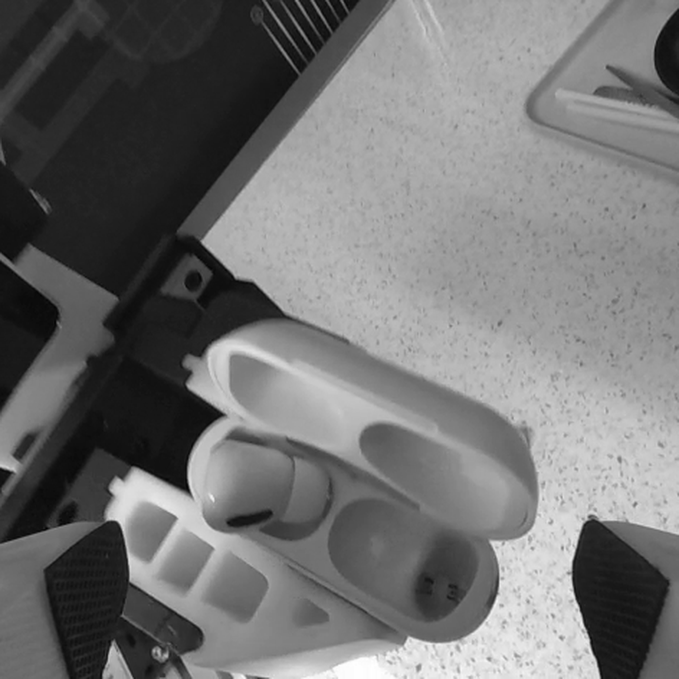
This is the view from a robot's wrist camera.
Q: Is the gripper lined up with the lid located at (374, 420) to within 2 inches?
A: Yes
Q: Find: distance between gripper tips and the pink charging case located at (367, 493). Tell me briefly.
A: Roughly 0.4 inches.
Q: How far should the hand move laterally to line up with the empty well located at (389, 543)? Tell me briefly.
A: From here, 0.3 inches right.
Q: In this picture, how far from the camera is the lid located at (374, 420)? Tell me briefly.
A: 3.5 inches, roughly.
